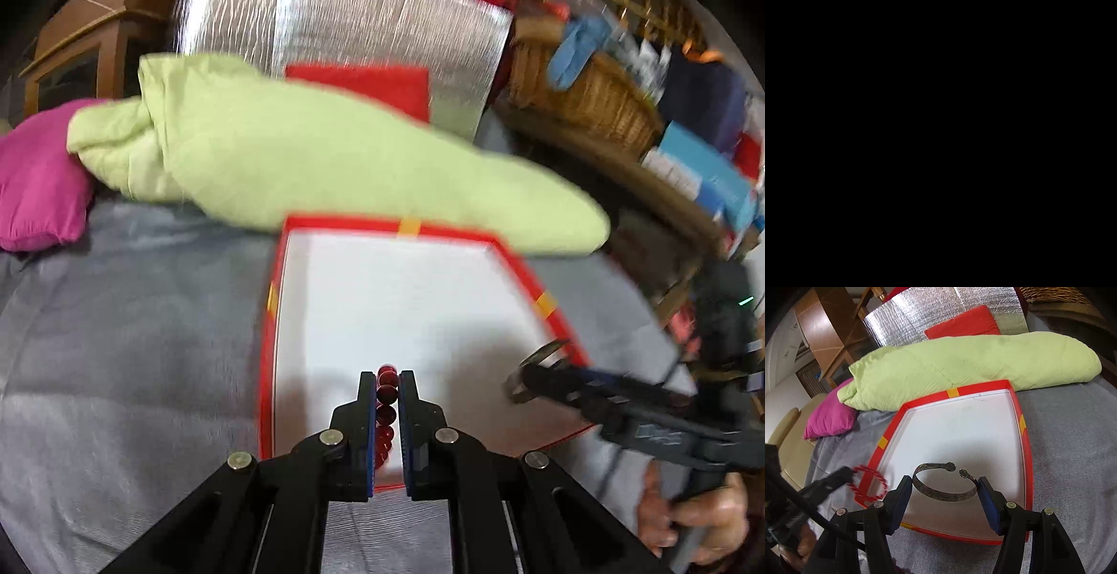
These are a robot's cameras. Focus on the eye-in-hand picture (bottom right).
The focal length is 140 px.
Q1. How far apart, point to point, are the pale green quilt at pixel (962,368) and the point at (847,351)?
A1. 83.8 cm

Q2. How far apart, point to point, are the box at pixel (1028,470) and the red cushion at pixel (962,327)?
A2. 76.7 cm

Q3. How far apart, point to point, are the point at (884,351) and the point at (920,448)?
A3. 44.2 cm

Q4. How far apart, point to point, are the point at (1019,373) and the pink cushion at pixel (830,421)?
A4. 69.2 cm

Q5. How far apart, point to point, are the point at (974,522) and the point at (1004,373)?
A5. 26.0 cm

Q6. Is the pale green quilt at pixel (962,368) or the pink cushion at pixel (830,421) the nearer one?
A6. the pale green quilt

